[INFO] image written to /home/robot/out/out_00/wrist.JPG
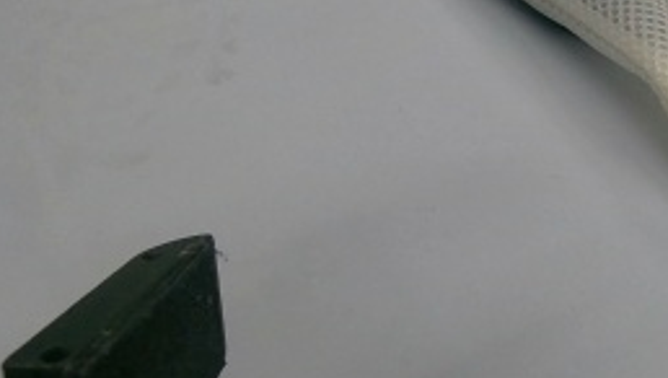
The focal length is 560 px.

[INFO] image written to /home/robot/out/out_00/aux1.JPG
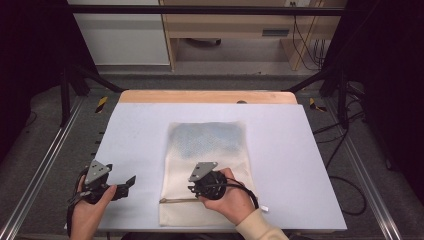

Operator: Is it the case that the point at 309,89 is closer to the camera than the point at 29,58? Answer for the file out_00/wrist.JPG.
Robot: Yes
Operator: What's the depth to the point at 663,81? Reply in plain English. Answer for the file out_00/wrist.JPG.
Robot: Depth: 18.0 cm.
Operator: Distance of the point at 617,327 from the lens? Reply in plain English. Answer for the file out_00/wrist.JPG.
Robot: Roughly 15.2 cm.
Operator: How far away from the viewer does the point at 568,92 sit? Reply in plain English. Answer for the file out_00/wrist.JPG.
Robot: Estimated at 22.2 cm.
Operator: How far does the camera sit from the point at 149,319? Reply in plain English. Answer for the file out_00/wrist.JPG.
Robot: Close to 7.4 cm.
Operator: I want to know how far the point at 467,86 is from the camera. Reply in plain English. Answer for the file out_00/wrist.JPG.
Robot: I'd estimate 23.0 cm.
